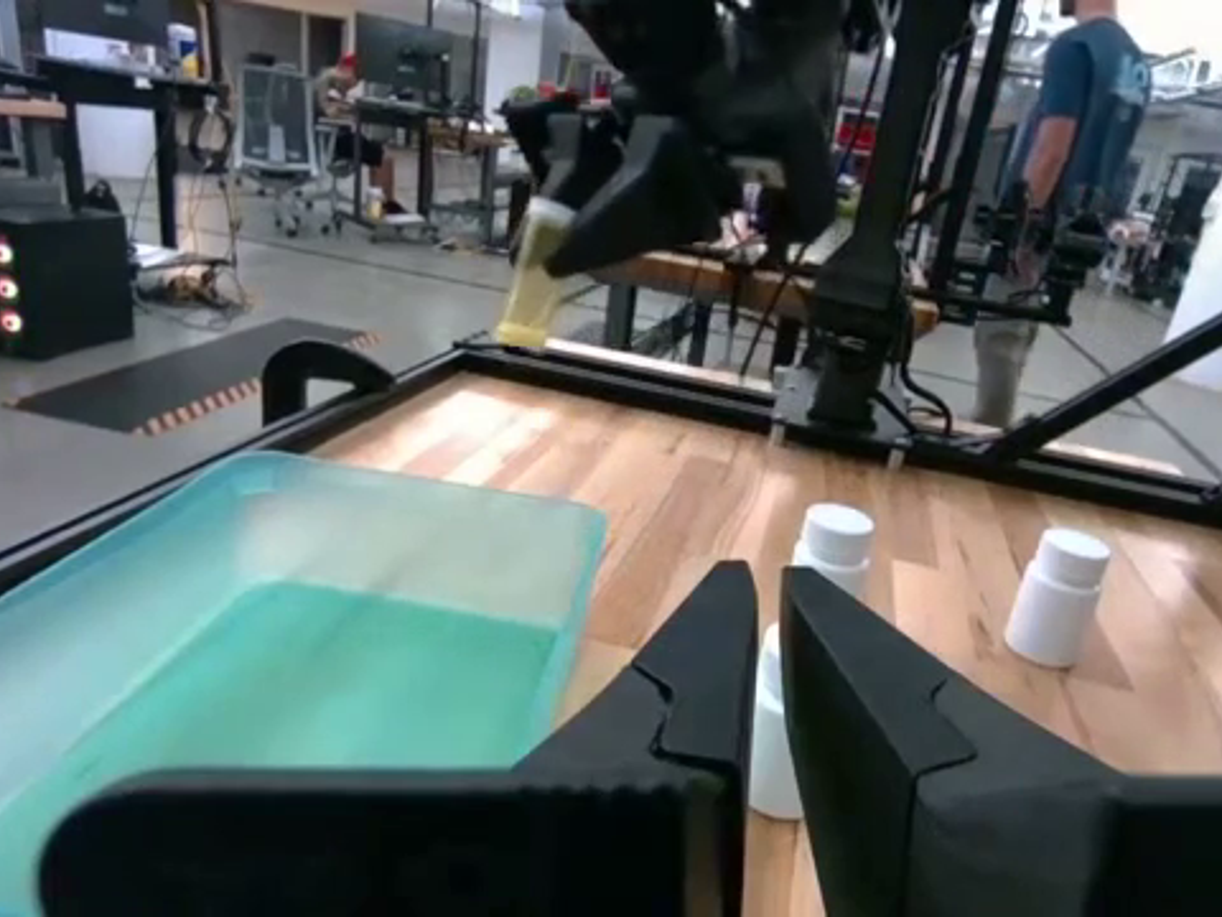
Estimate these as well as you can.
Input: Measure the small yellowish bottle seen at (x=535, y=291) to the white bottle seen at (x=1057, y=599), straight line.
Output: 32.3 cm
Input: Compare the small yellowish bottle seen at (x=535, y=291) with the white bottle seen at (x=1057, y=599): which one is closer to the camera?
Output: The small yellowish bottle
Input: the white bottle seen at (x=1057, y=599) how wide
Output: 4.1 cm
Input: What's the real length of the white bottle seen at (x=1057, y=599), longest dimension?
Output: 7.9 cm
